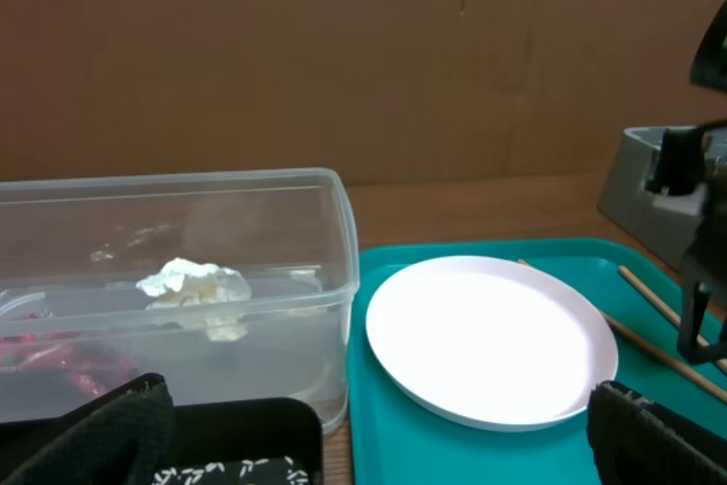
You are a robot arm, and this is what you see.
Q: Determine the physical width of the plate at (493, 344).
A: 18.1 centimetres
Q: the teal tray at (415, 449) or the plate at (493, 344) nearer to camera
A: the teal tray
